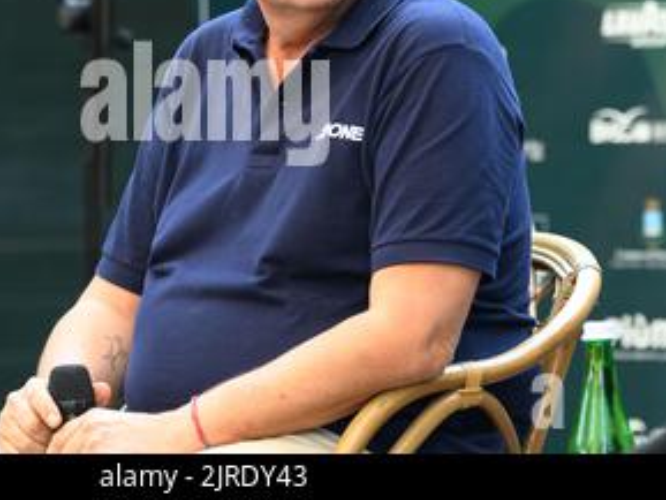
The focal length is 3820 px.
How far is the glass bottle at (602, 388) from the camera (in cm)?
515.2
